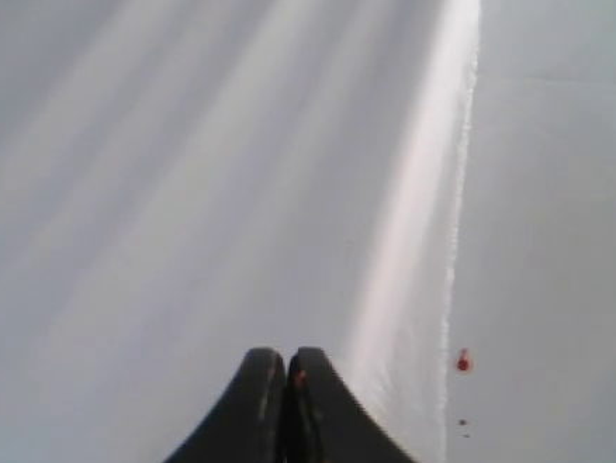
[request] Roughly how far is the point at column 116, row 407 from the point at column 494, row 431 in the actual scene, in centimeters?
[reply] Around 45.1 centimeters.
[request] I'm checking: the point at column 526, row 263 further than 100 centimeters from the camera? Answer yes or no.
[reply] no
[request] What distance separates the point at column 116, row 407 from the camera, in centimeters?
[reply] 84.1 centimeters from the camera.
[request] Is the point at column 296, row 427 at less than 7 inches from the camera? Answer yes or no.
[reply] yes
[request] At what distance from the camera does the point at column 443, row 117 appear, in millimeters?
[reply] Roughly 596 millimeters from the viewpoint.
